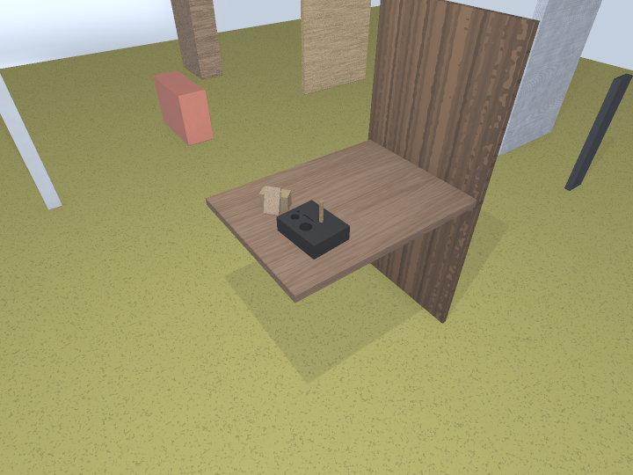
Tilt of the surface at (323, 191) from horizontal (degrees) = 0
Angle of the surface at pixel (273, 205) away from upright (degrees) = 22
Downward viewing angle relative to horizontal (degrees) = 40
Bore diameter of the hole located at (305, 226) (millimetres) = 37
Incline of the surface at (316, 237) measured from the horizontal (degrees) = 1
